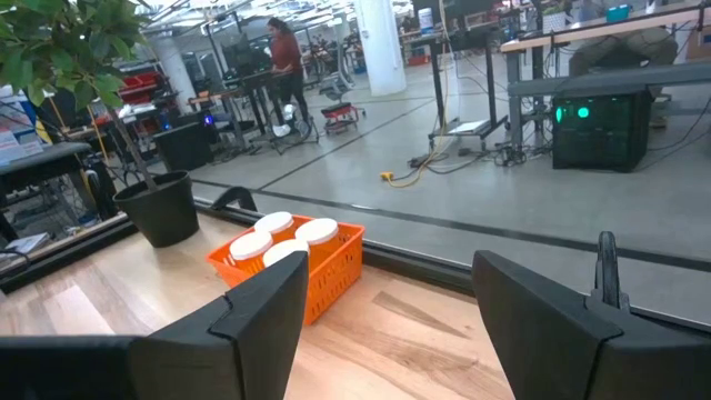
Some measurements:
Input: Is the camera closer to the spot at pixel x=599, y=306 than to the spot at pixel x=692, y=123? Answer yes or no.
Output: Yes
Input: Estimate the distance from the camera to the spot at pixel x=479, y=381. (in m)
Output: 0.26 m
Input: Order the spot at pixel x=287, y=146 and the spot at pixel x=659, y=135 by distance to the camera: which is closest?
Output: The spot at pixel x=659, y=135
